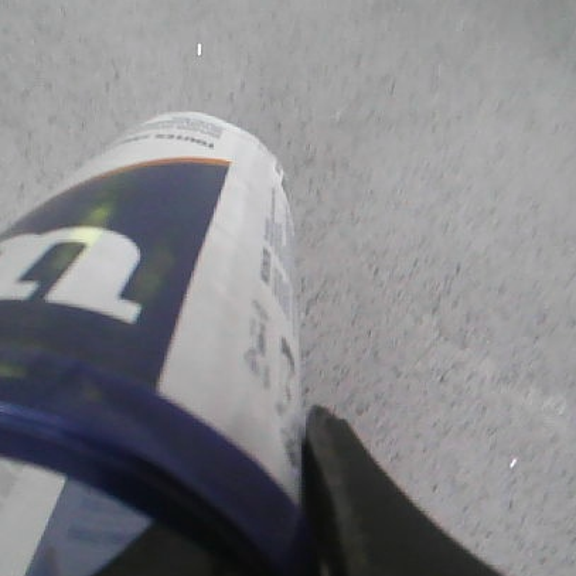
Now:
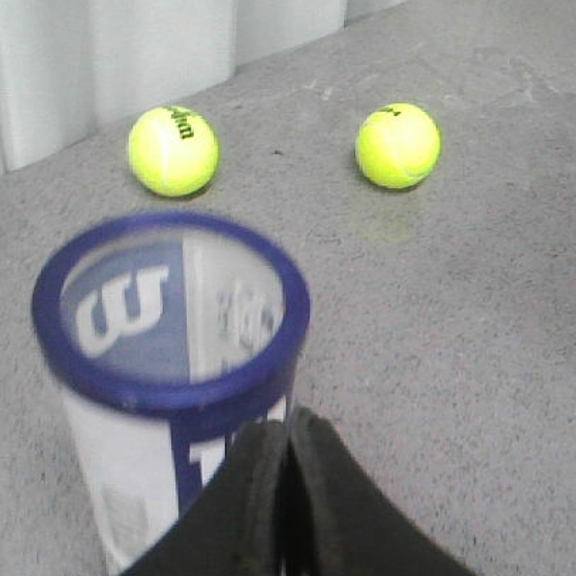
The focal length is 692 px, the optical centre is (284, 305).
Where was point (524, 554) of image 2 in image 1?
[508, 274]
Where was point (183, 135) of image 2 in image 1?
out of view
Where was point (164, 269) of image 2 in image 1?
moved
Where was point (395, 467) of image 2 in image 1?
[375, 206]
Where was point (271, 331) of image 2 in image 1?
moved
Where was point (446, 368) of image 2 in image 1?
[424, 88]
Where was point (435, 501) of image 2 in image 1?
[418, 235]
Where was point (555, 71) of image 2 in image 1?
out of view
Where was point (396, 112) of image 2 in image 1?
out of view
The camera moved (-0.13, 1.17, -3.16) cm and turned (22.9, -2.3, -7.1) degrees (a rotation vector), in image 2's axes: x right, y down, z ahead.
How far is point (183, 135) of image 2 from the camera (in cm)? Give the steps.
Same point in image 1: out of view, so can't triangulate
Depth ≈ 50.2 cm
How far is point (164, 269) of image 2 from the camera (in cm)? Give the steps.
Same point in image 1: it moved, so can't triangulate
Depth ≈ 22.2 cm
